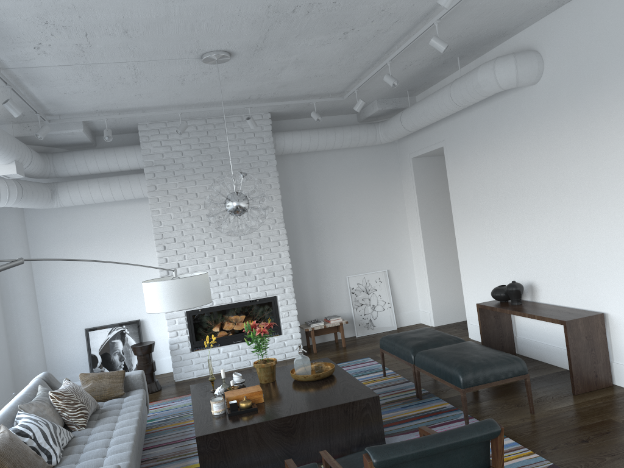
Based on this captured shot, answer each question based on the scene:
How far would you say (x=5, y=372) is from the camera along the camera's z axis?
6.28 m

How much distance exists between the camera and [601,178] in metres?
4.41

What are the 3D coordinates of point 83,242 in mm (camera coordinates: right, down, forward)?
(-2964, 107, 7000)

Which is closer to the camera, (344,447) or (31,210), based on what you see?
(344,447)

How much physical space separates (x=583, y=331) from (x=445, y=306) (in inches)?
133

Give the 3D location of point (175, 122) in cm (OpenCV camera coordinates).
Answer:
(-170, -139, 673)

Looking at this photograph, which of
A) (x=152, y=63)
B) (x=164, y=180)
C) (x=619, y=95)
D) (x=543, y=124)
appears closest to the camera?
(x=619, y=95)

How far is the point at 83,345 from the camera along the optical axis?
22.9 feet

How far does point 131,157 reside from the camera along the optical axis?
670 cm

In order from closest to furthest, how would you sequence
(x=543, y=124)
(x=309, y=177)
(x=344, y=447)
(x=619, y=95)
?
(x=344, y=447)
(x=619, y=95)
(x=543, y=124)
(x=309, y=177)

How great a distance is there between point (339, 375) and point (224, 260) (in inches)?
111

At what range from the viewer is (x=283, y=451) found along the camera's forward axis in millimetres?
3709

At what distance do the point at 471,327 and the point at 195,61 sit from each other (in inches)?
177

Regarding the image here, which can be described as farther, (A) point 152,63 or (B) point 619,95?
(A) point 152,63

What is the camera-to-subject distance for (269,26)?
411 cm

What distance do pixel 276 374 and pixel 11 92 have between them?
345 cm

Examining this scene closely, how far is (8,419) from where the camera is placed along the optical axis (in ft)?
12.2

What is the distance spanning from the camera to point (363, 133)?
24.5ft

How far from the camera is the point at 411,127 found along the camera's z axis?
6.74 meters

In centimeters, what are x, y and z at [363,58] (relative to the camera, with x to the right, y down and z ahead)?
(50, -171, 527)

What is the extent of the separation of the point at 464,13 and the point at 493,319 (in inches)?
122

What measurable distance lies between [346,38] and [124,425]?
11.7ft

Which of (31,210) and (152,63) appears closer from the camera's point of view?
(152,63)
